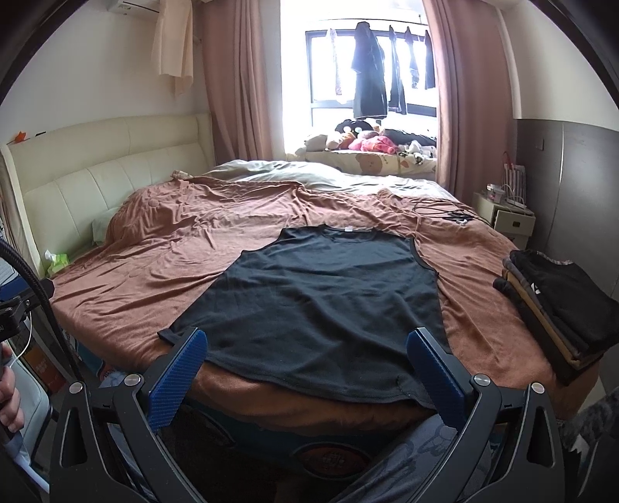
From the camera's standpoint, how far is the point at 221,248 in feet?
2.271

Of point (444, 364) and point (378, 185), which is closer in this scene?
point (444, 364)

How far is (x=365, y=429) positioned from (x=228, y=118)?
6.719 feet

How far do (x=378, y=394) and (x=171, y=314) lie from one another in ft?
1.262

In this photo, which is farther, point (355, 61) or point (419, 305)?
point (355, 61)

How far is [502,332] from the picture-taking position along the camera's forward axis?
325 mm

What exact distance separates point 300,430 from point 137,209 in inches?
40.47

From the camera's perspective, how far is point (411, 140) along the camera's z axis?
1702 mm

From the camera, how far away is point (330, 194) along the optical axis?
112.2cm

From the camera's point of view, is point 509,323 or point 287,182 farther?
point 287,182

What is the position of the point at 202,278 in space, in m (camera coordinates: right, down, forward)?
(-0.239, 0.024, 0.528)

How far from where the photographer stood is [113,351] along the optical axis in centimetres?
32.9

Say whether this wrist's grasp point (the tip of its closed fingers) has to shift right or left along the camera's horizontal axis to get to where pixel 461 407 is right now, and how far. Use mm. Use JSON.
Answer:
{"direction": "right", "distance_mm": 53}

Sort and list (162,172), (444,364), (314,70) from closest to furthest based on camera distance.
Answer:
(444,364) < (162,172) < (314,70)

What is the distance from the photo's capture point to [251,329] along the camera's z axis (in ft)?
1.249

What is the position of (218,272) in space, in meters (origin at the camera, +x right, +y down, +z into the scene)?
(-0.205, 0.010, 0.547)

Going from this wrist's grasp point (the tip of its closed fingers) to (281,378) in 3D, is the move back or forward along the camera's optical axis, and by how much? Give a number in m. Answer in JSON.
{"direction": "forward", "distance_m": 0.159}

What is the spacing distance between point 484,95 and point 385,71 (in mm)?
877

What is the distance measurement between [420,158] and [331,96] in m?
1.112

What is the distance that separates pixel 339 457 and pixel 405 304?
11.52 inches

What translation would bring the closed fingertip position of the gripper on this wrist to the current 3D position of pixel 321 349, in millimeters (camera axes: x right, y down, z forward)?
(20, 79, 206)

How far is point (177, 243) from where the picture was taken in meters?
0.760

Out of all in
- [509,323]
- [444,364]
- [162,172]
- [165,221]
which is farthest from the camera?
[162,172]

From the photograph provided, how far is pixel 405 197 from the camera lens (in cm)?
98.7

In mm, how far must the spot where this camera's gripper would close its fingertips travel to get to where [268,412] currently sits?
209

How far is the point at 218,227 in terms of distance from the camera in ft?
2.797

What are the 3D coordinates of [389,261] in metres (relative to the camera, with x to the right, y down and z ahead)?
(0.191, -0.016, 0.552)
